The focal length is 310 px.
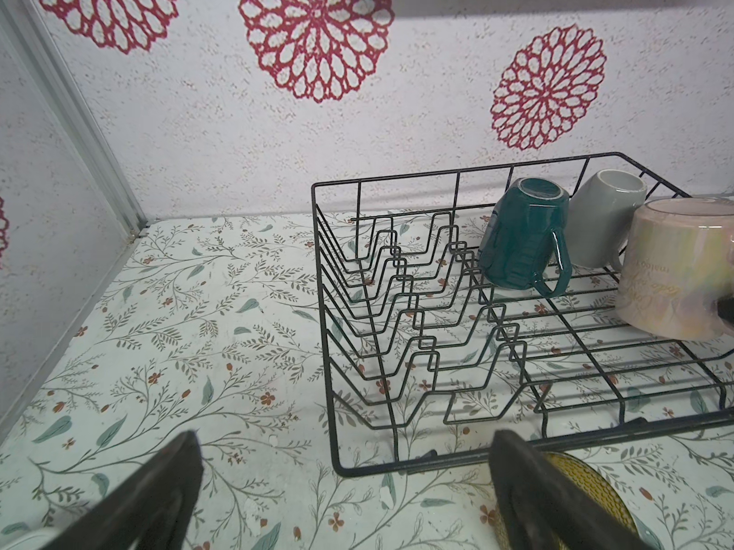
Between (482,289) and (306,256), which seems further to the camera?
(306,256)

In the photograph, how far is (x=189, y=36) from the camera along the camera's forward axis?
0.394 meters

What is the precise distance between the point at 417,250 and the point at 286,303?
212 millimetres

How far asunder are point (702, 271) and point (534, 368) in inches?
6.57

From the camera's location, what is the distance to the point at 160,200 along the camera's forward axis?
0.534 meters

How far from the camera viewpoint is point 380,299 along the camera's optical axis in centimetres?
41.5

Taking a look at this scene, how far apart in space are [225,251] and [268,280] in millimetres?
101

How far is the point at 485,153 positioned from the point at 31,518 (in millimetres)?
694

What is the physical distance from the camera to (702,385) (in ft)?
1.099

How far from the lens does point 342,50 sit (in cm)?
42.3

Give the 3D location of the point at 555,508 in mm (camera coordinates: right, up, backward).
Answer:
(40, -46, -68)

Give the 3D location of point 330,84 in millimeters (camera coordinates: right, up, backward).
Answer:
(-54, 262, -447)

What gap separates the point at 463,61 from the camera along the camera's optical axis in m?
0.447

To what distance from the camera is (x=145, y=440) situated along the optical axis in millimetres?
294

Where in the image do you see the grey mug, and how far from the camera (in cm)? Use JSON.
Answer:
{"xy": [603, 214], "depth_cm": 38.0}

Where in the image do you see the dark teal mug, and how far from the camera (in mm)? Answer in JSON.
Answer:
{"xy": [521, 239], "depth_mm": 361}

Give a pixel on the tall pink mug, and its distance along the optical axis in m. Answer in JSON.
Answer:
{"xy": [678, 266], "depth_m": 0.302}

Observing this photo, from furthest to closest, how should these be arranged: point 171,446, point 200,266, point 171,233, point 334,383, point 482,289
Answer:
point 171,233 > point 200,266 > point 482,289 > point 334,383 > point 171,446

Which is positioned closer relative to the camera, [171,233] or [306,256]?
[306,256]

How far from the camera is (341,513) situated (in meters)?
0.259
